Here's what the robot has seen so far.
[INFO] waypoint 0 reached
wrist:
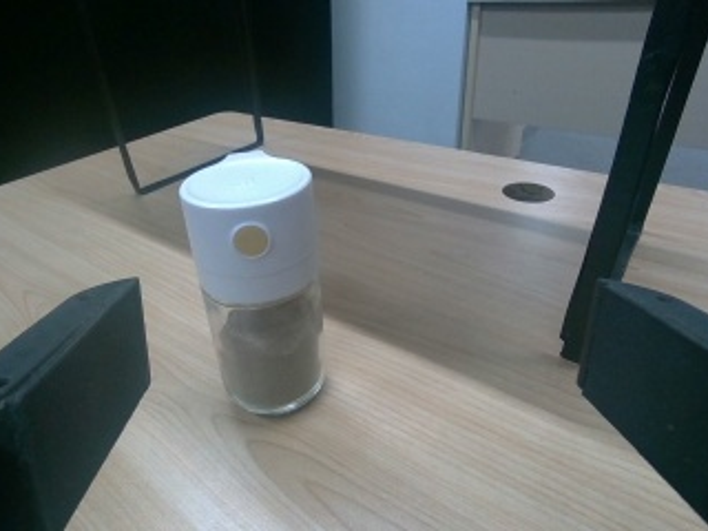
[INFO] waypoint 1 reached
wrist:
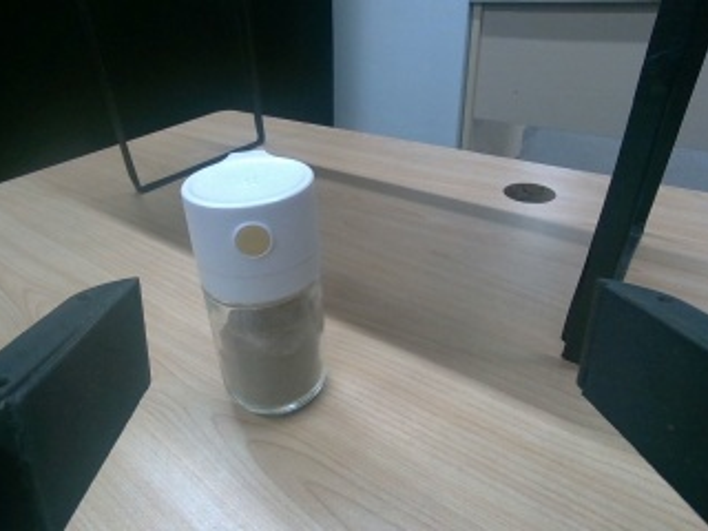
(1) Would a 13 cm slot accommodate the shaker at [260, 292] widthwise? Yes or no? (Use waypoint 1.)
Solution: Yes
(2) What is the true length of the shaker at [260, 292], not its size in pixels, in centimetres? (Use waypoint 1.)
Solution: 16.8 cm
